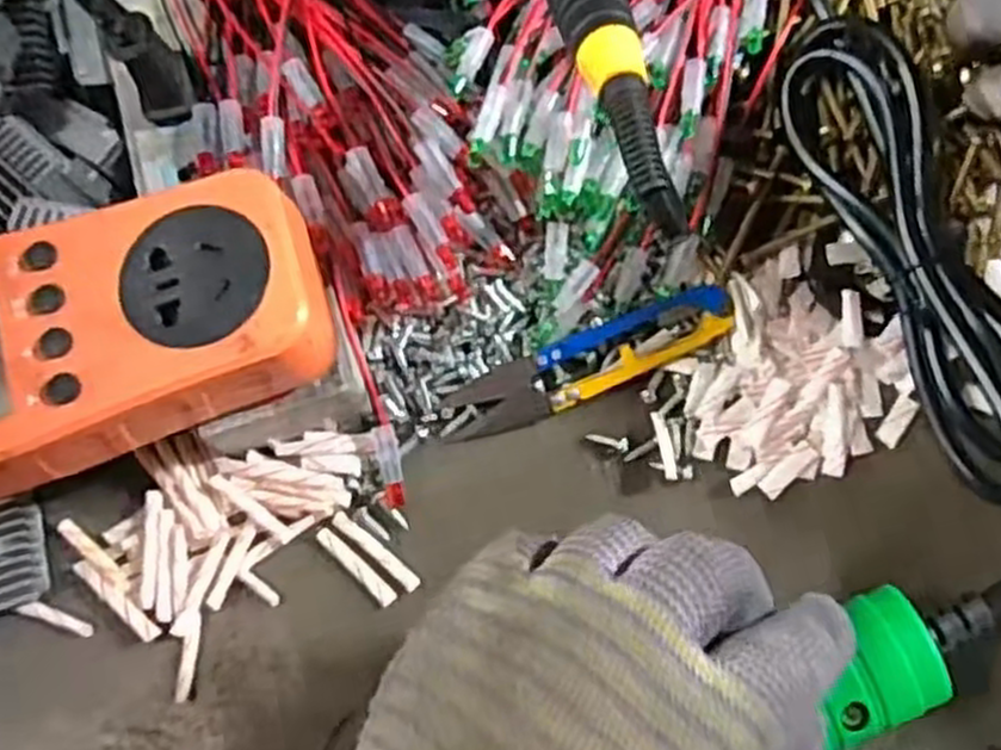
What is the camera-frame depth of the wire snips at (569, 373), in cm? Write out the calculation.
Opposite edges: (445, 423), (732, 307)
Actual span across the line of sight: about 10.3 cm
Span in the image = sqrt((732 - 445)^2 + (423 - 307)^2) = 310 px
Focal length: about 940 px
Distance from the camera = focal length * actual span / span in the image = 940 * 10.3 / 310 = 31.2 cm
